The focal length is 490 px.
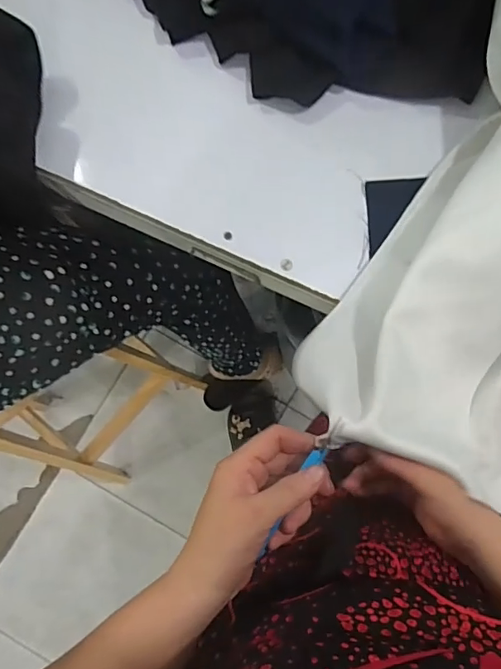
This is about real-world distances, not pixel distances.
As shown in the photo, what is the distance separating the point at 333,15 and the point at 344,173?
0.14m

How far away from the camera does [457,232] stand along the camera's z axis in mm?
398

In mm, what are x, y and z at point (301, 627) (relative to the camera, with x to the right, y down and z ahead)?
(31, 182, 282)

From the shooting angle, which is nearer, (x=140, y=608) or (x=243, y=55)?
(x=140, y=608)

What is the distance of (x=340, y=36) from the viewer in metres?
0.52

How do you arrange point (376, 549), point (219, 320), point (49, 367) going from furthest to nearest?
point (219, 320)
point (49, 367)
point (376, 549)

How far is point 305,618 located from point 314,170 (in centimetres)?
45.5

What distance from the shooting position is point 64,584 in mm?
1218

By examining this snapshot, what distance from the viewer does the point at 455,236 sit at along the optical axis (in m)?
0.40

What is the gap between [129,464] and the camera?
1229 millimetres

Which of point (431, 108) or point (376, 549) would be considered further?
point (431, 108)

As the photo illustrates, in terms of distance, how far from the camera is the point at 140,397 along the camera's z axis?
1.12 metres

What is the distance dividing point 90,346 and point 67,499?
75.6 cm

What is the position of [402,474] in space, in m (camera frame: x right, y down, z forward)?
(0.110, 0.101, 0.333)

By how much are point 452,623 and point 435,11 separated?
0.56 m

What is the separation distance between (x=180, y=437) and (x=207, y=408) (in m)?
0.10

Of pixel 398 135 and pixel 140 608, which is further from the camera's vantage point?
pixel 398 135

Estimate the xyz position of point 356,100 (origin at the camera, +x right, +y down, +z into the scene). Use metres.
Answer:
(0.116, -0.238, 0.550)

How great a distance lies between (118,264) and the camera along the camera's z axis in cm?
66.1

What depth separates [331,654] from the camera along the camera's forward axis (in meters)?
0.20

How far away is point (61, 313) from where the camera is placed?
61.0 cm

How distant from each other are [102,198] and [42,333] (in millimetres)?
163

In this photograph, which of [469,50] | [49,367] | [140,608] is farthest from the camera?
[49,367]
